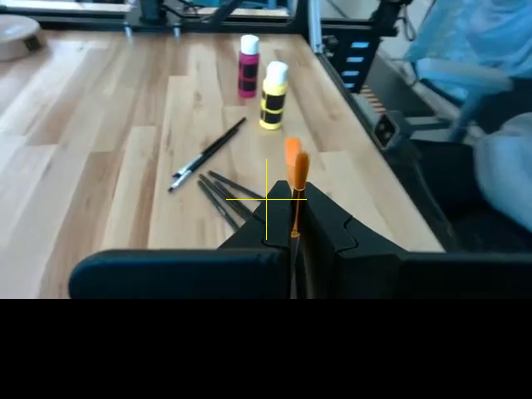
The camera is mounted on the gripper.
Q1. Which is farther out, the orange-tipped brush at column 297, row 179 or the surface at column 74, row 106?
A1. The surface at column 74, row 106.

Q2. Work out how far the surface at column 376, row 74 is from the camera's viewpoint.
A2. Roughly 2454 mm.

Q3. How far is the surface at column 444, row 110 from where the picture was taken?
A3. Roughly 2102 mm.

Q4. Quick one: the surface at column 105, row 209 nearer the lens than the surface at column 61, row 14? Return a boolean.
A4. True

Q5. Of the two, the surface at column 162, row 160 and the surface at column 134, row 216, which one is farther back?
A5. The surface at column 162, row 160.

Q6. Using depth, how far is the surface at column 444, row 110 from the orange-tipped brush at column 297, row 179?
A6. Roughly 2460 mm.

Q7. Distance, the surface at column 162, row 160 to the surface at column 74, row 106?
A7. Roughly 191 mm.

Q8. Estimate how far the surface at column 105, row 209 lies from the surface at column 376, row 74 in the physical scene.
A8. Roughly 2580 mm.

